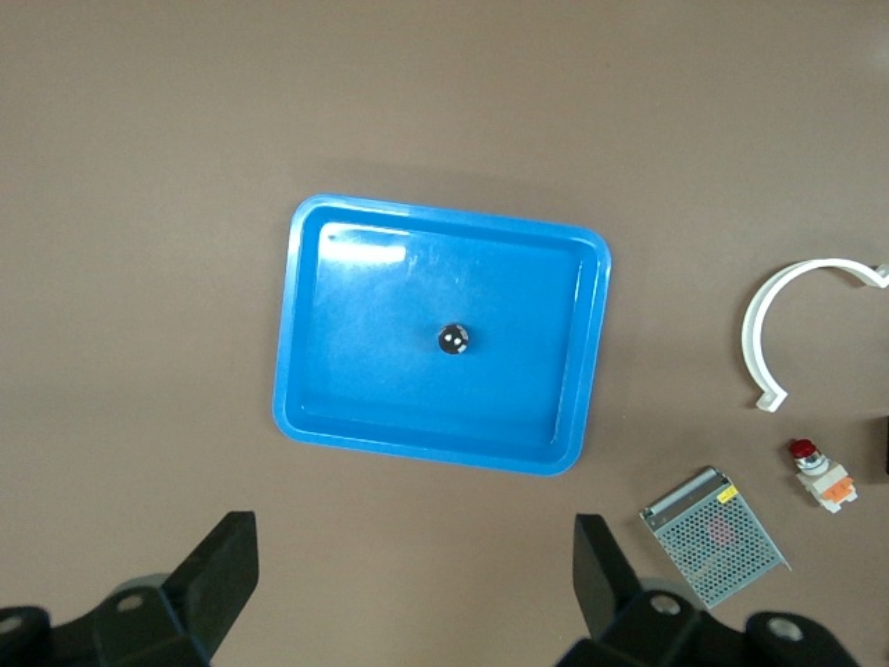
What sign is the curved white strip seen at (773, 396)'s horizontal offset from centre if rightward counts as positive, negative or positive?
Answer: positive
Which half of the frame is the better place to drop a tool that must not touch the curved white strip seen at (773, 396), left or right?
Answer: left
